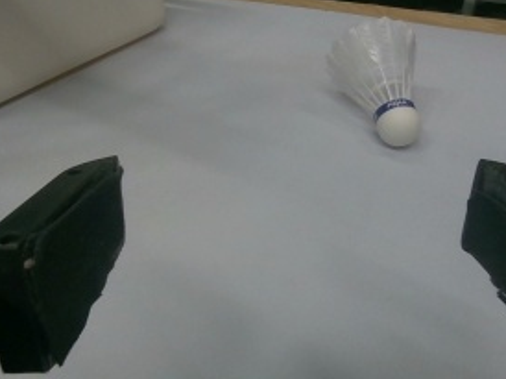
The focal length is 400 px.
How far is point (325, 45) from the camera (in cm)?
37.6
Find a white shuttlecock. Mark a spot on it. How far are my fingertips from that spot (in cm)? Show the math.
Where the fingertips would meet: pixel (283, 187), depth: about 11.2 cm
White shuttlecock: pixel (372, 54), depth: about 25.4 cm
Ahead = object depth - fingertip depth = 25.4 - 11.2 = 14.2 cm
Right of the fingertips: about 6.8 cm
Down from the fingertips: about -7.4 cm
Distance = sqrt(ahead^2 + right^2 + down^2) = sqrt(14.2^2 + 6.8^2 + (-7.4)^2) = 17.4 cm
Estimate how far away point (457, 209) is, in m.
0.206
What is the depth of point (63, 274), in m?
0.068
